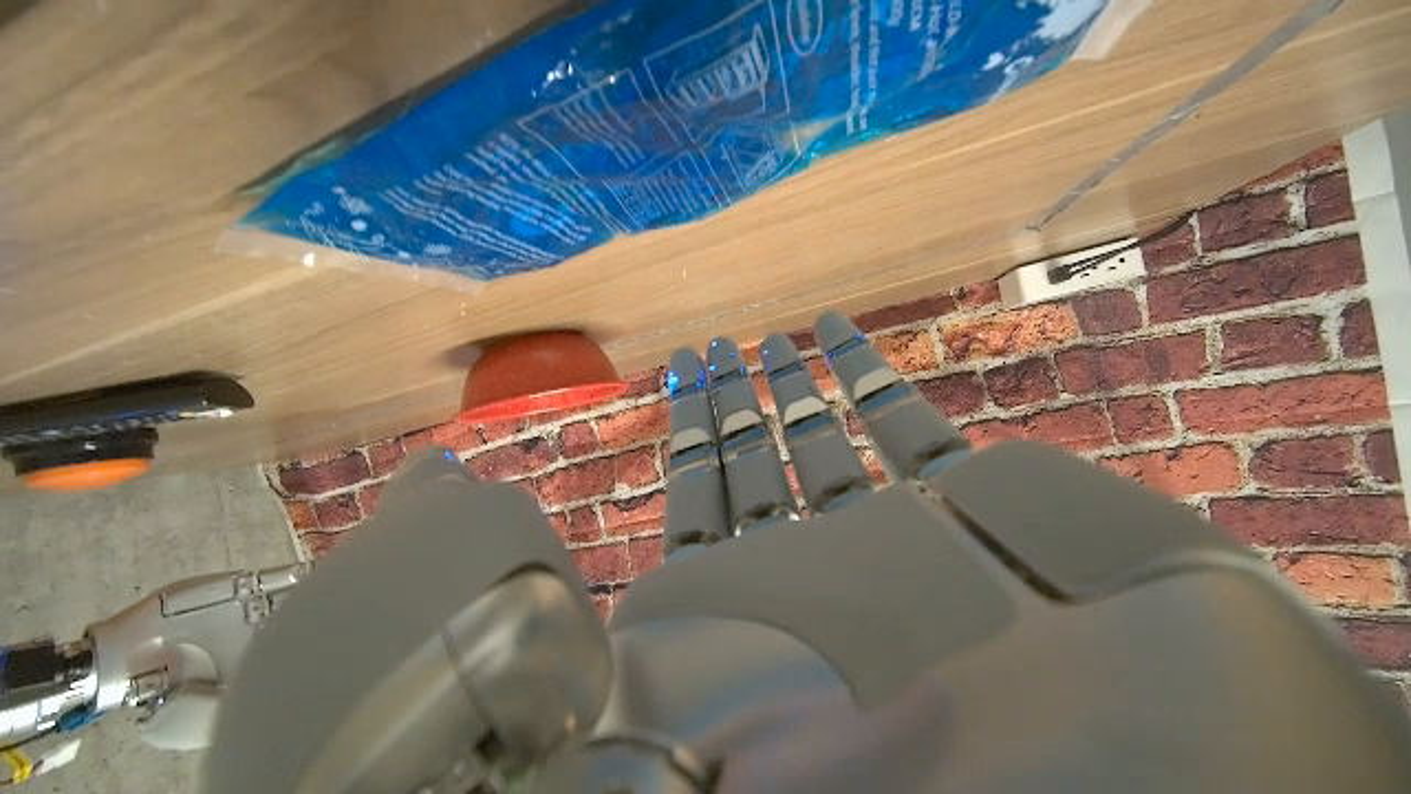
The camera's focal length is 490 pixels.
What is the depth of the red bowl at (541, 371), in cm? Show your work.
True span ≈ 12.2 cm
Edges: (465, 385), (608, 361)
Apparent span = sqrt((608 - 465)^2 + (385 - 361)^2) = 145 px
Distance from the camera = focal length * true span / apparent span = 490 * 12.2 / 145 = 41.2 cm
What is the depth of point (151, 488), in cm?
77.0
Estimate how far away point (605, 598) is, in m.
0.832
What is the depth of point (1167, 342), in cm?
64.5
